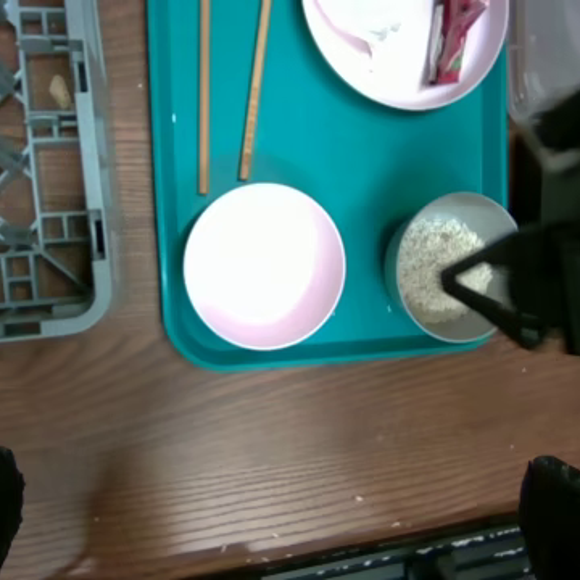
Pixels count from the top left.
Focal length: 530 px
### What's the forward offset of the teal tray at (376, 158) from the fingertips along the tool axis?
About 14.8 inches, forward only.

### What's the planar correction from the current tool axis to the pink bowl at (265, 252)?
It's 0.2 inches to the left and 3.1 inches down in the gripper's frame.

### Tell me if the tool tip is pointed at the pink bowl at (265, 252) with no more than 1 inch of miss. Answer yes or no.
no

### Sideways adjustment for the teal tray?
Best guess: 3.4 inches to the right.

